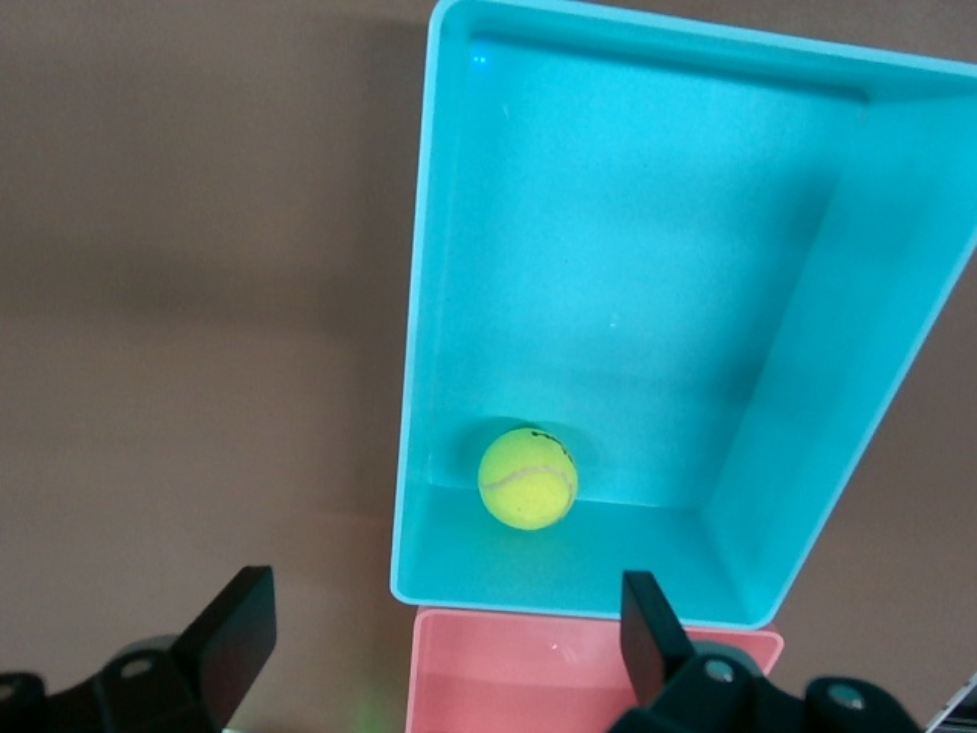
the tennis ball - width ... 6.0cm.
